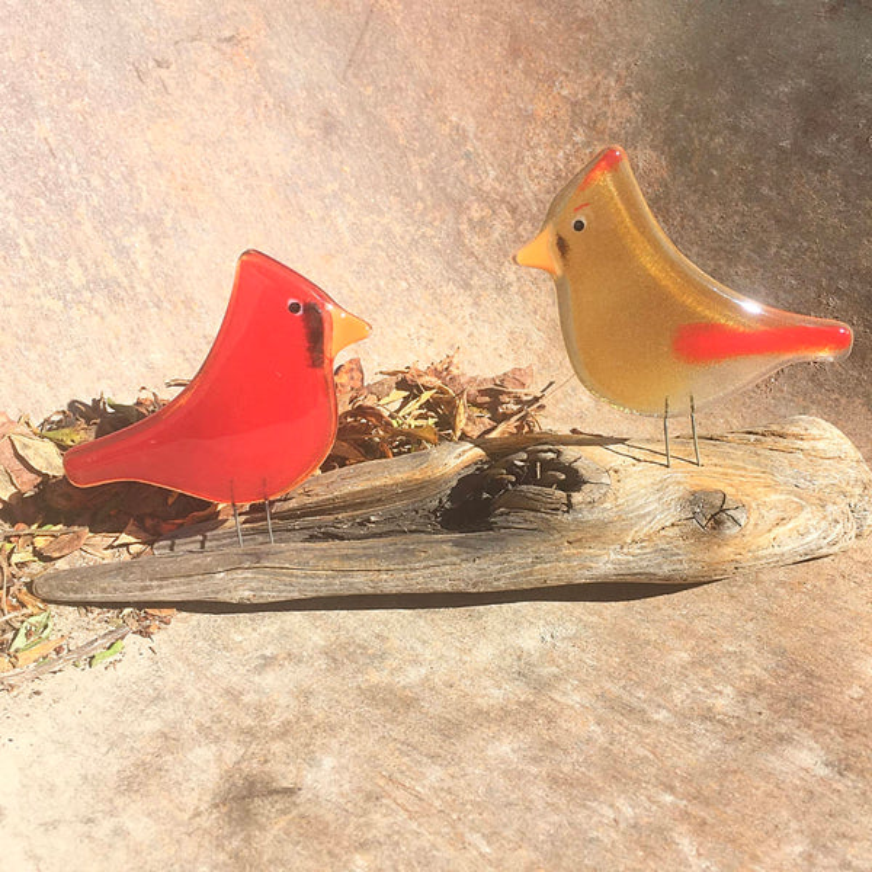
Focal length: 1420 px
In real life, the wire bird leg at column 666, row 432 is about 26 mm long.
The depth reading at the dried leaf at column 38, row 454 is 597 mm.
